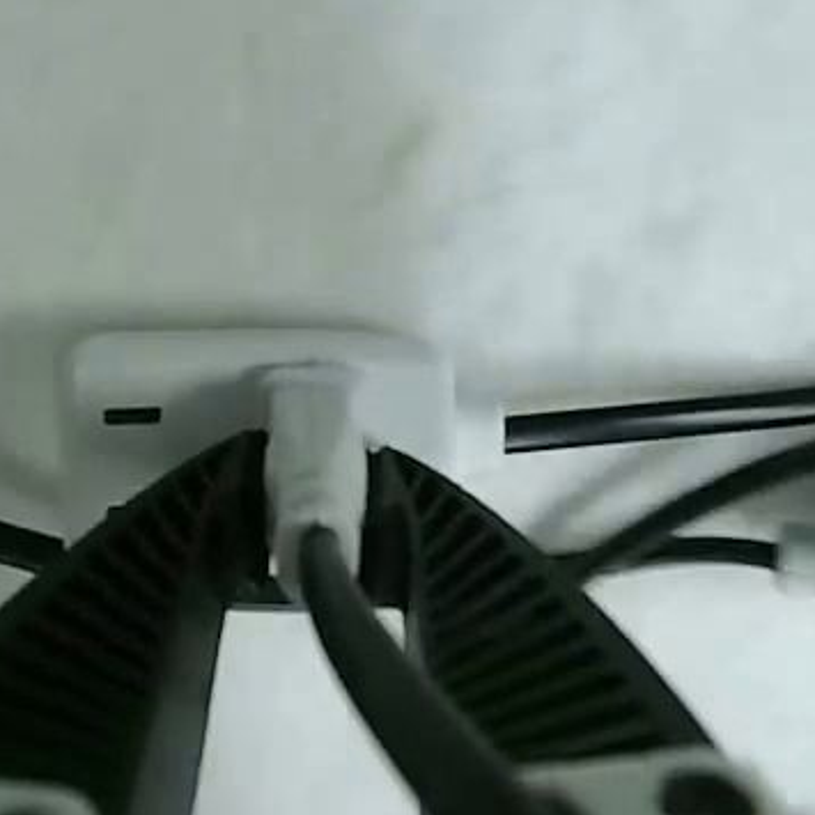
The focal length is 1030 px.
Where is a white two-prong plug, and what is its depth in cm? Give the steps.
Position in the image: (311, 451)
Edges: (267, 484), (366, 480)
Size in pixels = sqrt((366 - 267)^2 + (484 - 480)^2) = 99 px
Real size: about 1.2 cm
Distance = focal length * real size / size in pixels = 1030 * 1.2 / 99 = 12.5 cm
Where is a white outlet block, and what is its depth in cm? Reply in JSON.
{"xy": [164, 382], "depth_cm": 15.3}
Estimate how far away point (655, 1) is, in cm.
15.0
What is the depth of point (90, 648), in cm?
9.7
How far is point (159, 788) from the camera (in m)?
0.089
